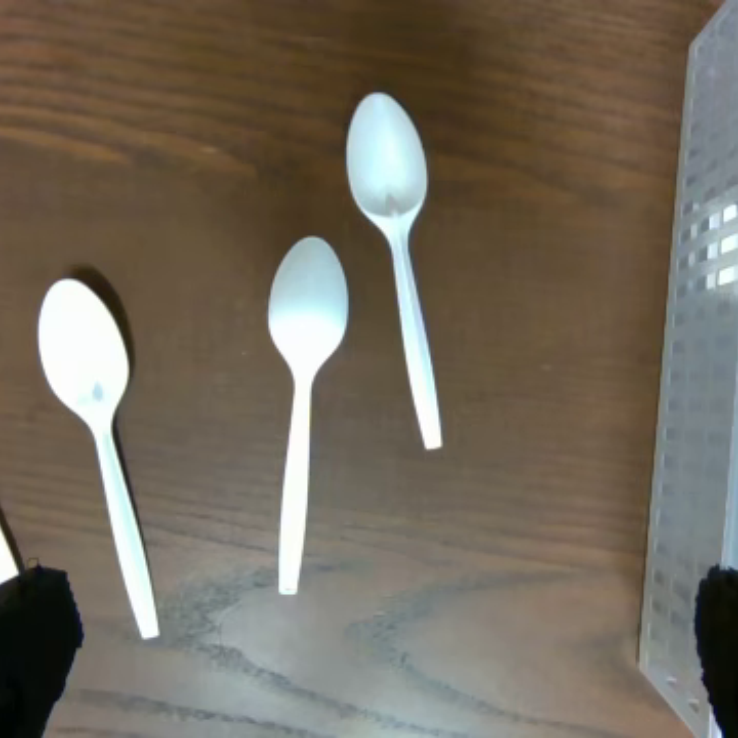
the white utensil handle at column 134, row 564 approach depth from the gripper tips - 167 millimeters.
the white plastic spoon at column 306, row 300 distance to camera - 315 millimeters.
the white utensil handle at column 134, row 564 offset from gripper (L/R) - 113 millimeters left.
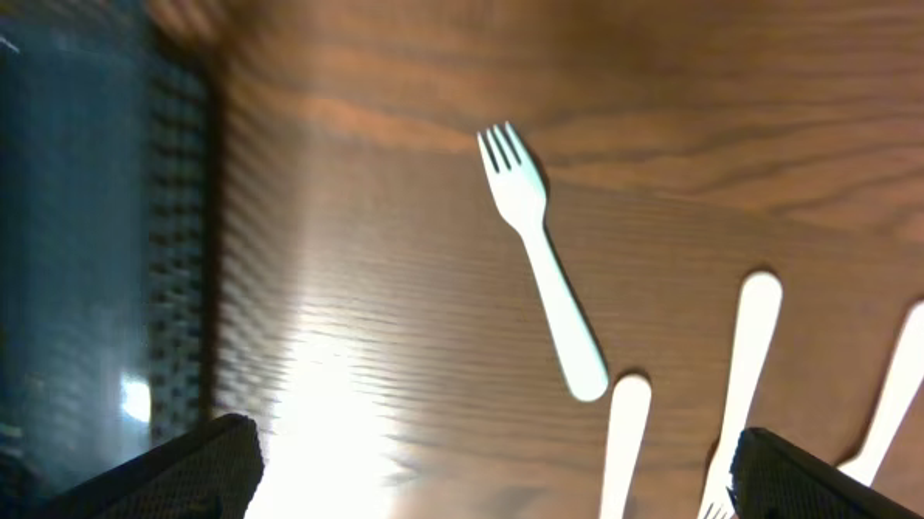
the black basket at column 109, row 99 approach depth from the gripper tips - 186 millimeters.
the white utensil handle at column 583, row 369 distance to camera - 289 millimeters.
the white utensil handle at column 583, row 369 offset from gripper (L/R) - 52 millimeters right.
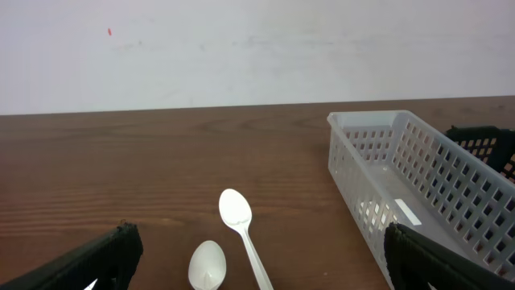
the black basket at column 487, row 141 approach depth from the gripper tips - 263 millimeters.
the white utensil handle distance to camera - 260 millimeters.
the black basket offset from gripper (L/R) - 324 millimeters right.
